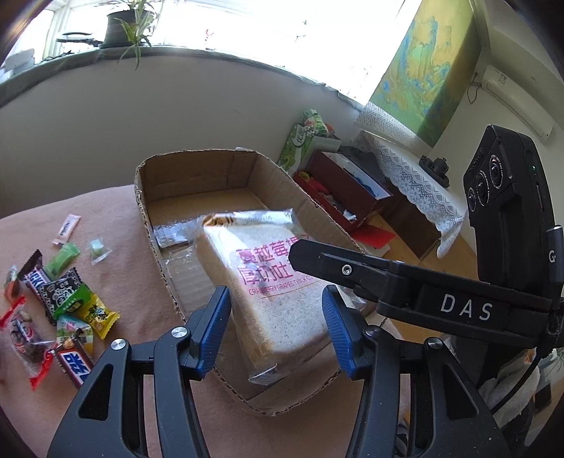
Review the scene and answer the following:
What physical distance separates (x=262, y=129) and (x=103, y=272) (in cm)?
72.8

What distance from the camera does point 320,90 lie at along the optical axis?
710 millimetres

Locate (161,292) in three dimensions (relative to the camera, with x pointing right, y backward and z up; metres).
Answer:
(-0.106, -0.172, -0.053)

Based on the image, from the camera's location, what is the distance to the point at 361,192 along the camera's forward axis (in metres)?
0.69

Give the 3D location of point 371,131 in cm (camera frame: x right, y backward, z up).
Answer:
(50.5, -100.2, 55.7)

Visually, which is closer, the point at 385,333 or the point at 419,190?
the point at 385,333

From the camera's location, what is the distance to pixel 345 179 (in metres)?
0.72

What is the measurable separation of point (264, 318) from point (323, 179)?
76.4cm

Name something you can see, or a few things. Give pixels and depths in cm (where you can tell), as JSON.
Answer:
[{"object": "open cardboard box", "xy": [197, 169], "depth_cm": 25.3}, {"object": "pink-covered table", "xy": [105, 218], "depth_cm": 19.4}, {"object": "plant", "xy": [127, 28]}]

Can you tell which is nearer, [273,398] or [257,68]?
[273,398]

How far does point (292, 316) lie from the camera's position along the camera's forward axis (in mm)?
108

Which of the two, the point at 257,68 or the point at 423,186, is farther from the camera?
the point at 423,186

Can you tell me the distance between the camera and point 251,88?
23.00 inches

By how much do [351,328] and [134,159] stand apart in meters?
0.71

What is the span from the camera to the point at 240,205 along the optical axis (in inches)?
11.16

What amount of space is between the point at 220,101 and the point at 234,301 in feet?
2.16

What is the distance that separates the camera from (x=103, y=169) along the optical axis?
1.580ft

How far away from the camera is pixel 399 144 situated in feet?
4.11
